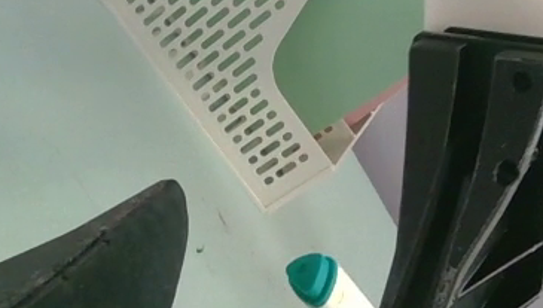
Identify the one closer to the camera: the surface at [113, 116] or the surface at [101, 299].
surface at [101, 299]
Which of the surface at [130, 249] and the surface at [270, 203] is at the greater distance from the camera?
surface at [270, 203]
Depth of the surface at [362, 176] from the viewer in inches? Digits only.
32.8
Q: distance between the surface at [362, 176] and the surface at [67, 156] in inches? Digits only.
17.3
